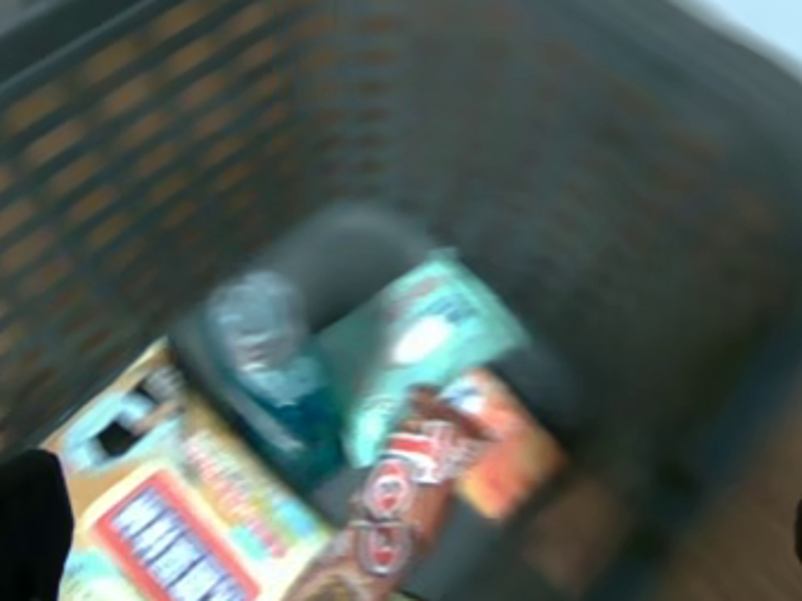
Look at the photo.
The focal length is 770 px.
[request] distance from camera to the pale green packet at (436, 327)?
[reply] 0.465 meters
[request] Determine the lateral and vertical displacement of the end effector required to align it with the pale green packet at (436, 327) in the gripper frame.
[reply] right by 0.004 meters and down by 0.188 meters
